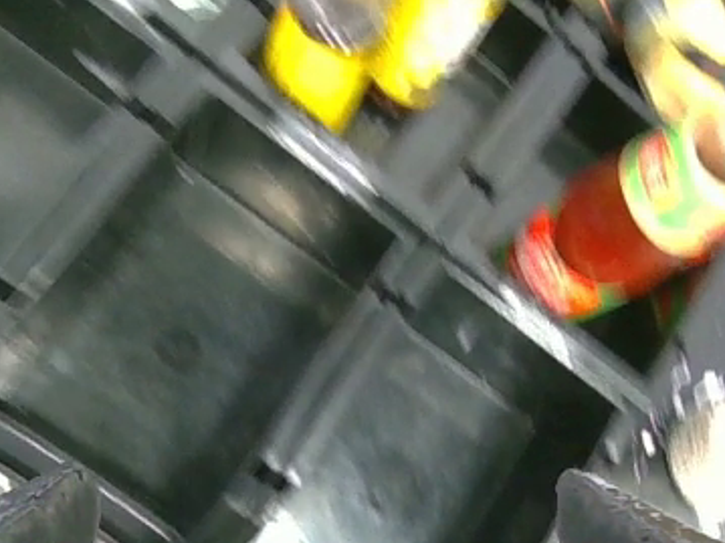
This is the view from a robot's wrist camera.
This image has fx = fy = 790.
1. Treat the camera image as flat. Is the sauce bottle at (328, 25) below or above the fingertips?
Above.
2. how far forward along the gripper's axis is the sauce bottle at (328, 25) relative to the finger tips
~20.7 centimeters.
